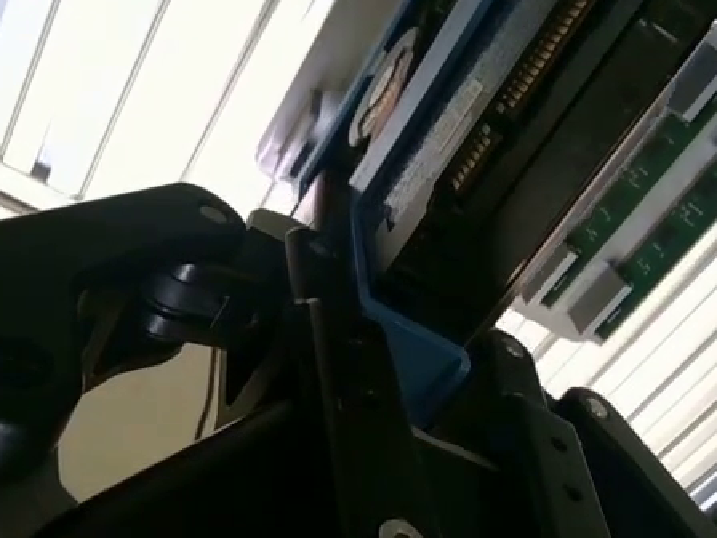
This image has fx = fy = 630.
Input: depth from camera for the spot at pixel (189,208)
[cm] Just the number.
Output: 10.3
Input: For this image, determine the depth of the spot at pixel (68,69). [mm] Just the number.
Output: 286
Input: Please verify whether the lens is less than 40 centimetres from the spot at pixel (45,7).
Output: yes
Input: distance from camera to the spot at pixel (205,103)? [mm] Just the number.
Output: 294
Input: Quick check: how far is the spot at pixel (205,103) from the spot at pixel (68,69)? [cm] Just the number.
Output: 6.2
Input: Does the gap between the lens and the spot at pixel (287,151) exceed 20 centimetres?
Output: yes
